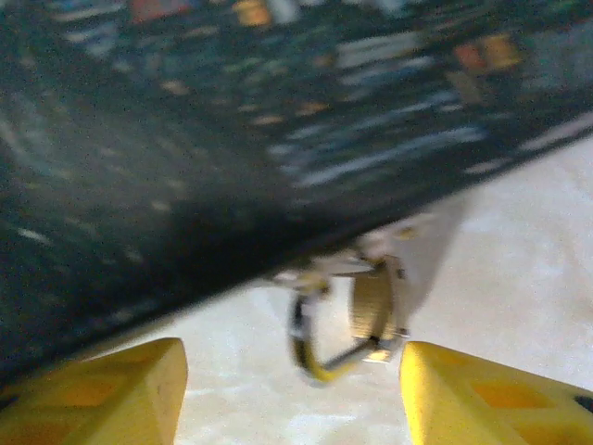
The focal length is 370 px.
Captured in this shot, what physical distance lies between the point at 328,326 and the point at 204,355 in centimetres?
4.1

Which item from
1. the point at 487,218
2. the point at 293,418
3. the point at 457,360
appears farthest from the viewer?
the point at 487,218

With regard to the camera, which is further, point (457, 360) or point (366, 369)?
point (366, 369)

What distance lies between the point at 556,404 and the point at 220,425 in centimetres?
8.8

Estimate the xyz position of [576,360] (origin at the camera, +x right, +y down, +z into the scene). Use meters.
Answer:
(0.109, 0.051, 0.138)

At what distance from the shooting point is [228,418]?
11.1 centimetres

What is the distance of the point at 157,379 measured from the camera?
7.6 centimetres

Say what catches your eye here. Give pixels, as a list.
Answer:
- dark blue tin [185,139]

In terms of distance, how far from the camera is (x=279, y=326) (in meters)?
0.119

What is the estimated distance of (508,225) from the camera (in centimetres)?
14.3

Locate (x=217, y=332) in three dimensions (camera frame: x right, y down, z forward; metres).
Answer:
(-0.023, 0.034, 0.115)

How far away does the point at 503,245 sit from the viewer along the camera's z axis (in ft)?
0.463

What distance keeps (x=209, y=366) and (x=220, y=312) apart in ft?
0.054

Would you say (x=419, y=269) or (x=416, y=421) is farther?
(x=419, y=269)

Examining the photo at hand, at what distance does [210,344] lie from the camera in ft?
0.374

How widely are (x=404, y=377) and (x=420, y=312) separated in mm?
42

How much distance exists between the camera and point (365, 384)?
121mm

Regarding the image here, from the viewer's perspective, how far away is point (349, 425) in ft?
0.385
